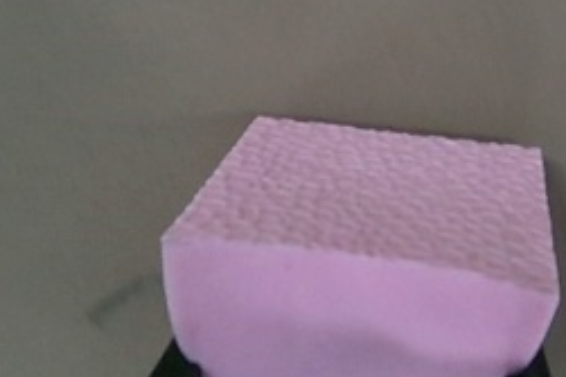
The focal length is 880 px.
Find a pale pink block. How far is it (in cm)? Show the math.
Pixel: (364, 276)
Edge pixels: (190, 356), (531, 356)
Apparent span = 531 - 190 = 341 px
True span ≈ 5.4 cm
Distance = focal length × true span / apparent span = 880 × 5.4 / 341 = 13.9 cm
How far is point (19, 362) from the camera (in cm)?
20.1
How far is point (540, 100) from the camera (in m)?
0.190
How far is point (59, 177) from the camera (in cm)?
19.4
